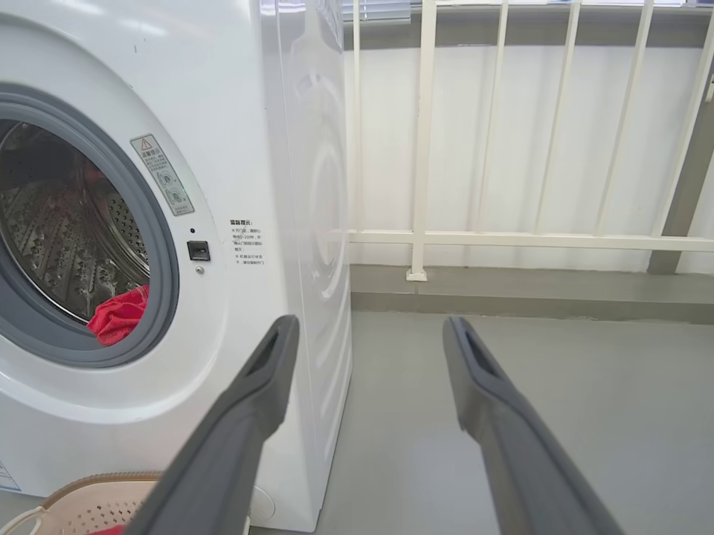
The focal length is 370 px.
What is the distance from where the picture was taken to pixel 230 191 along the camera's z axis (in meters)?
0.328

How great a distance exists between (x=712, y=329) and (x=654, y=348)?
0.224m

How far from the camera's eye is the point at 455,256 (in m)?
1.246

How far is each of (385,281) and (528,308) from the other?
43.2 centimetres

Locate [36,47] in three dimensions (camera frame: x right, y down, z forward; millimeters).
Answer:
(-289, -199, 309)

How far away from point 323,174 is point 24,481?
67.1 centimetres

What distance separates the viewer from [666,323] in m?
0.988

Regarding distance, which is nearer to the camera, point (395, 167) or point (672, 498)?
point (672, 498)

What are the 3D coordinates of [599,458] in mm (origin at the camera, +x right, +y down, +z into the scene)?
(427, 339, 625)

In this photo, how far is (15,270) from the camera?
0.496 m

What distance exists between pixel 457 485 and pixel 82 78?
0.730 meters

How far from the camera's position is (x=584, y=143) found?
104.2 centimetres

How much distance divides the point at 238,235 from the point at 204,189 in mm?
51

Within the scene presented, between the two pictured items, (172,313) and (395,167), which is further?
(395,167)

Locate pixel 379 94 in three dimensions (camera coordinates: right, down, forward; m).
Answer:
(0.064, -0.498, 1.032)

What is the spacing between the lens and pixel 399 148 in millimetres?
1079

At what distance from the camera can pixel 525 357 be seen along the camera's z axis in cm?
89.4

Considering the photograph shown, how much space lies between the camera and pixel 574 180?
1.083m

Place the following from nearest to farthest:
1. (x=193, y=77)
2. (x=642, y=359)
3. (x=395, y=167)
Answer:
1. (x=193, y=77)
2. (x=642, y=359)
3. (x=395, y=167)

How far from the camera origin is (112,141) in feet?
1.123

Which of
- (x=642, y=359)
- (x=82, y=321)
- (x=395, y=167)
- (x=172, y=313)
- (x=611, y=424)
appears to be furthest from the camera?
(x=395, y=167)

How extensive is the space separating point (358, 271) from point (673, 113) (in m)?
1.029

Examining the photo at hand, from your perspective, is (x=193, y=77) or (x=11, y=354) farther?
(x=11, y=354)
